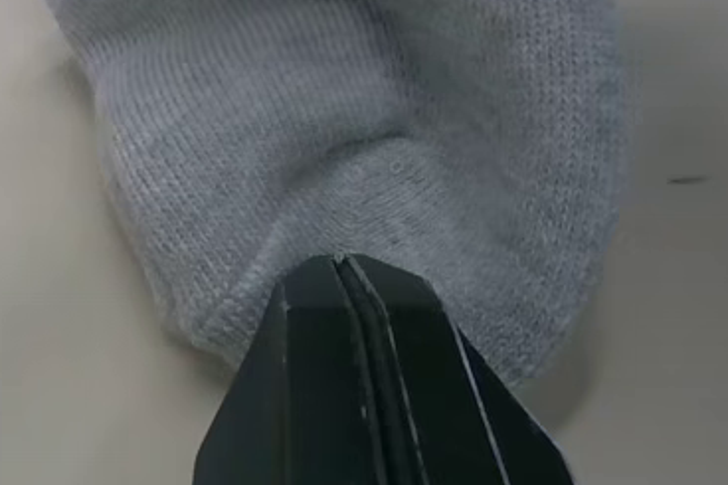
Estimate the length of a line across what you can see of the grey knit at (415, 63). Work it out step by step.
True size ≈ 7.7 cm
Endpoints: (80, 63), (618, 63)
Apparent size = 618 − 80 = 538 px
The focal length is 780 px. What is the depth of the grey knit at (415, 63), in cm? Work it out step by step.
Depth = focal length × true size ÷ apparent size = 780 × 7.7 ÷ 538 = 11.2 cm
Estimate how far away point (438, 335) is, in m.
0.073
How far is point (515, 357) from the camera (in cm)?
9.4
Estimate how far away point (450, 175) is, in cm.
10.7
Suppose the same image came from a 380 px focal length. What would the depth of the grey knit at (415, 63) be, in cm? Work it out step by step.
Depth = focal length × true size ÷ apparent size = 380 × 7.7 ÷ 538 = 5.4 cm
